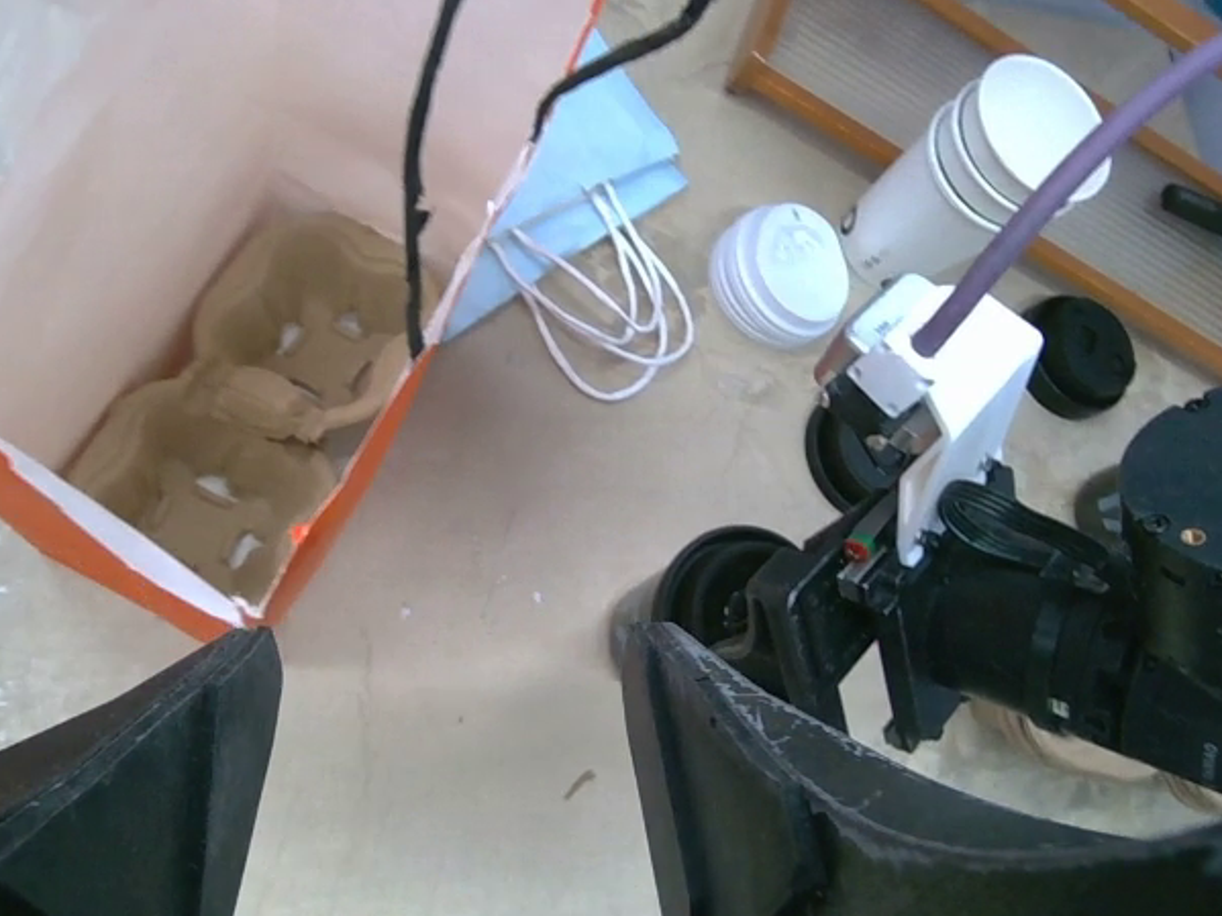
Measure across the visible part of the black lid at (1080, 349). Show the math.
True span: about 8.4 cm
Edges: (1077, 297), (1084, 417)
Span in pixels = sqrt((1084 - 1077)^2 + (417 - 297)^2) = 120 px
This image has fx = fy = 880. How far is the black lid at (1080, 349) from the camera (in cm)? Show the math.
Distance from the camera = focal length * true span / span in pixels = 880 * 8.4 / 120 = 61.6 cm
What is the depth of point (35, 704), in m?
0.39
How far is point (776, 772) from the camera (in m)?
0.09
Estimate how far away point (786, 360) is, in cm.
55.6
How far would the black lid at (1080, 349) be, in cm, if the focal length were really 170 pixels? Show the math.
Distance from the camera = focal length * true span / span in pixels = 170 * 8.4 / 120 = 11.9 cm
